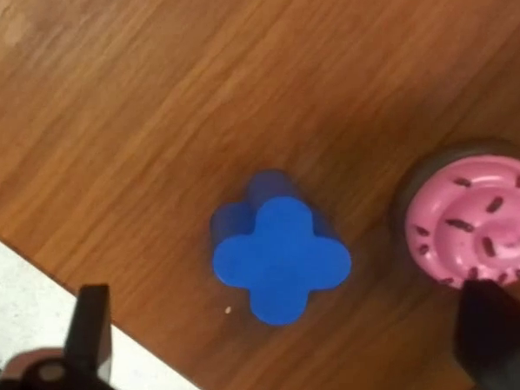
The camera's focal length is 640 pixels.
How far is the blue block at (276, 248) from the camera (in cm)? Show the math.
Real size ~ 3.5 cm
Edge pixels: (235, 287), (316, 211)
Apparent size = sqrt((316 - 235)**2 + (287 - 211)**2) = 111 px
Distance from the camera = focal length * real size / apparent size = 640 * 3.5 / 111 = 20.2 cm
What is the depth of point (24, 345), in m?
1.08
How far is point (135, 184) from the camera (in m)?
0.23
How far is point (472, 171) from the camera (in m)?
0.19
